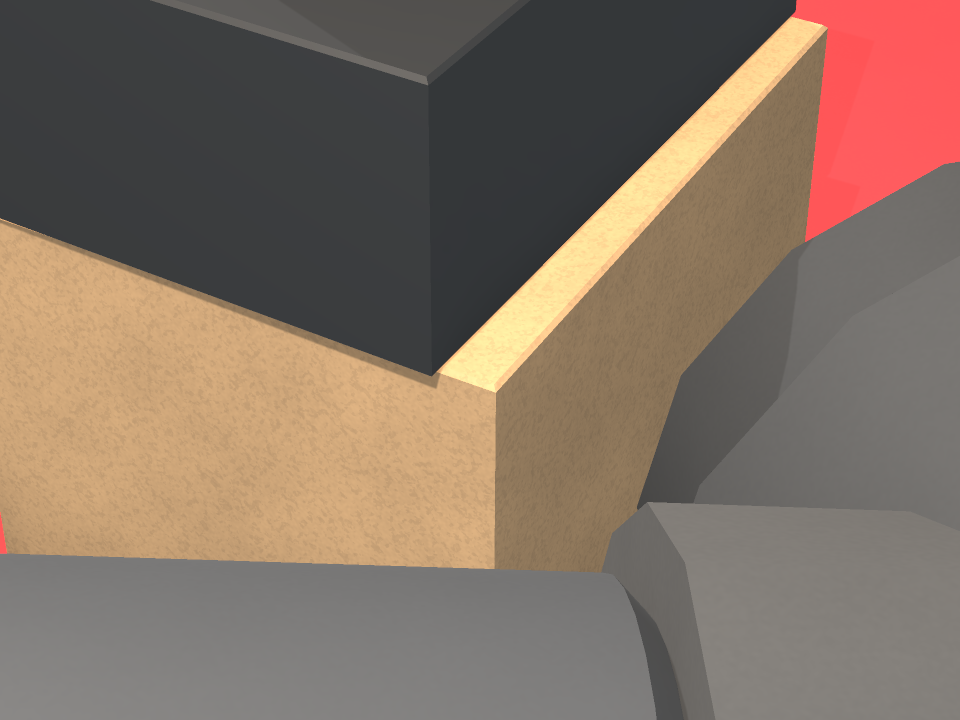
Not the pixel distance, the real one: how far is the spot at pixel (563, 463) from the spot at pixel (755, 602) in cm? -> 21 centimeters.
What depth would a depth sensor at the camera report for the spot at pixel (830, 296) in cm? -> 30 centimeters.
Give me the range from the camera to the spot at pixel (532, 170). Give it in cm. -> 36 centimeters.
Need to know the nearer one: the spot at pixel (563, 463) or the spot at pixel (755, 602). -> The spot at pixel (755, 602).
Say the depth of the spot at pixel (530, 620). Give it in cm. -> 19 centimeters.
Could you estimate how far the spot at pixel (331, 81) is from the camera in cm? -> 33 centimeters.
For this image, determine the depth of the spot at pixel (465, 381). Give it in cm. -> 36 centimeters.
